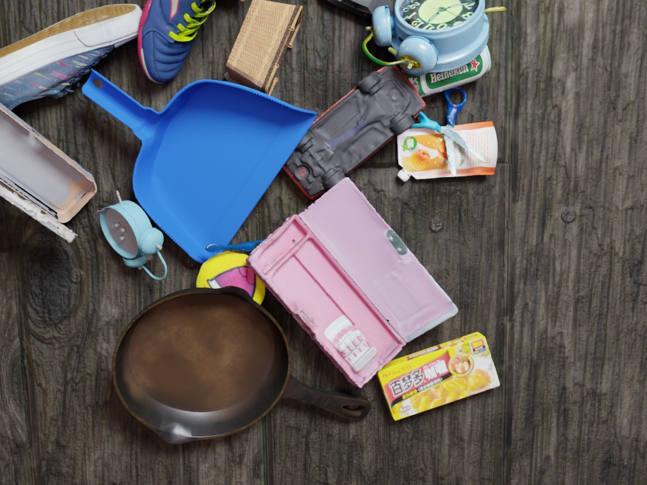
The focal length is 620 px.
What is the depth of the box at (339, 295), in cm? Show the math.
Edge pixels: (290, 216), (400, 351)
Real size ≈ 22.7 cm
Size in pixels = √((400 − 290)² + (351 − 216)²) = 174 px
Depth = focal length × real size ÷ size in pixels = 620 × 22.7 ÷ 174 = 80.9 cm
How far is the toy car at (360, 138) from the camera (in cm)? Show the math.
Edge pixels: (290, 178), (411, 83)
Real size ≈ 19.5 cm
Size in pixels = √((411 − 290)² + (178 − 83)²) = 154 px
Depth = focal length × real size ÷ size in pixels = 620 × 19.5 ÷ 154 = 78.5 cm
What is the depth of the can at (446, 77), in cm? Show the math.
Edge pixels: (414, 87), (491, 58)
Real size ≈ 10.3 cm
Size in pixels = √((491 − 414)² + (87 − 58)²) = 82 px
Depth = focal length × real size ÷ size in pixels = 620 × 10.3 ÷ 82 = 77.9 cm
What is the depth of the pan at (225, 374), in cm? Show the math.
Edge pixels: (148, 428), (365, 398)
Real size ≈ 29.2 cm
Size in pixels = √((365 − 148)² + (428 − 398)²) = 219 px
Depth = focal length × real size ÷ size in pixels = 620 × 29.2 ÷ 219 = 82.7 cm
